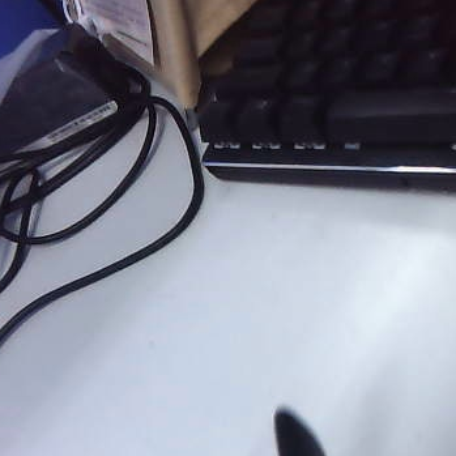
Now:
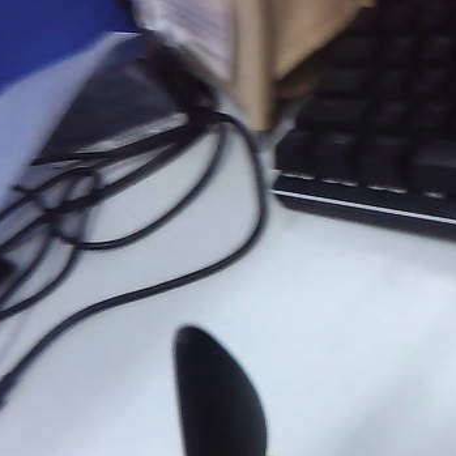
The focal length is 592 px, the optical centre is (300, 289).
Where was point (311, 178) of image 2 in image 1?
[237, 146]
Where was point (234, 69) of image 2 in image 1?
[157, 52]
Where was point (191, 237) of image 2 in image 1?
[133, 219]
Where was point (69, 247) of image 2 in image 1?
[16, 244]
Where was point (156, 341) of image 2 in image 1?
[111, 323]
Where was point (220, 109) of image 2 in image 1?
[149, 93]
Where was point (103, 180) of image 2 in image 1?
[44, 177]
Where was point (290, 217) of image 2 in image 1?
[224, 188]
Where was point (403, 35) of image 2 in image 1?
[310, 0]
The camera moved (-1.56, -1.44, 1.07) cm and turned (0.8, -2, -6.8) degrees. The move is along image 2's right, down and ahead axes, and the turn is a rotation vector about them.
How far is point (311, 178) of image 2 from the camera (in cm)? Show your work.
In image 1: (237, 146)
Lens distortion: small
Without the rotation = (237, 146) rotated by (-0.8, 2, 6.8) degrees = (275, 150)
Shift in x = 275 - 311 = -36 px
Pixels from centre = 275 - 300 = -25 px
Depth = (focal length * move right - pixels from centre * move ahead) / shift = (592 * (-1.56) - (-25) * 1.07) / (-36) = (-923.52 - (-26.75)) / (-36) = -896.77 / (-36) = 24.9 cm
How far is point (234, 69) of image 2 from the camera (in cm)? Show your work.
In image 1: (157, 52)
Lens distortion: small
Without the rotation = (157, 52) rotated by (-0.8, 2, 6.8) degrees = (207, 49)
Shift in x = 207 - 234 = -27 px
Pixels from centre = 207 - 300 = -93 px
Depth = (focal length * move right - pixels from centre * move ahead) / shift = (592 * (-1.56) - (-93) * 1.07) / (-27) = (-923.52 - (-99.51)) / (-27) = -824.01 / (-27) = 30.5 cm
